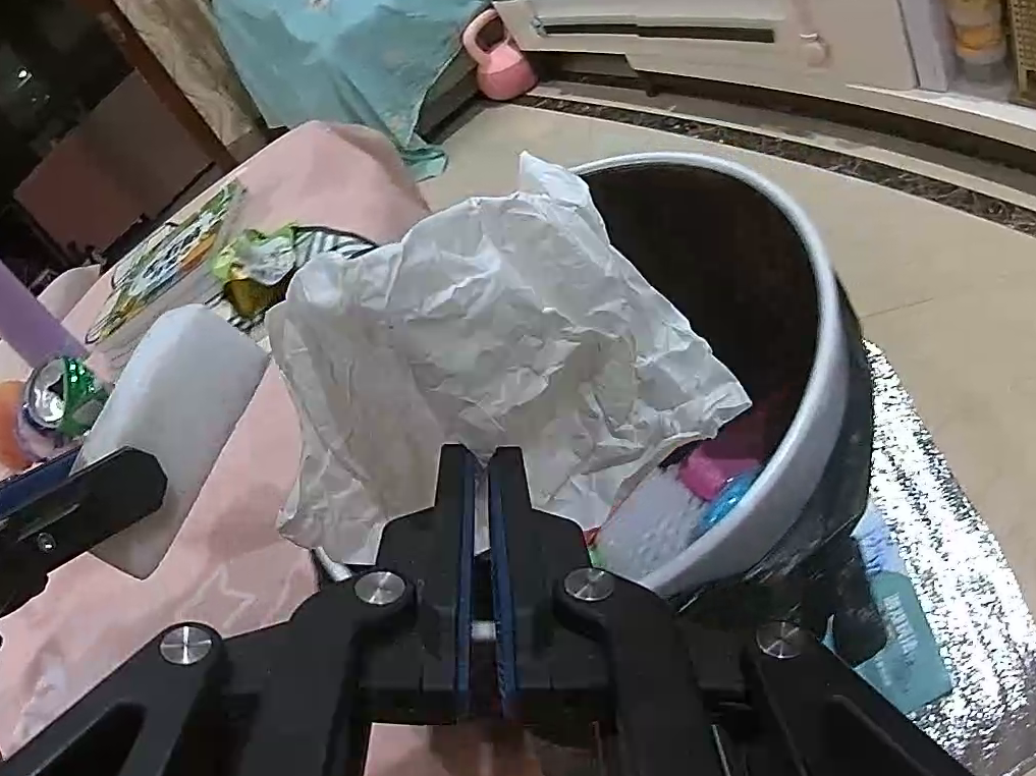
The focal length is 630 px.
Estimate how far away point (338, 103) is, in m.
1.694
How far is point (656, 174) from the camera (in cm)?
24.7
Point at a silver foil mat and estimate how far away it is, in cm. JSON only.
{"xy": [959, 570], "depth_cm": 28.6}
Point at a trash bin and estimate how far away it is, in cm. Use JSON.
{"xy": [826, 377], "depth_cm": 13.8}
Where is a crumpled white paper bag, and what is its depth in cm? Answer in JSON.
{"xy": [510, 336], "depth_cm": 13.0}
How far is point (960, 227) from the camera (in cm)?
66.8
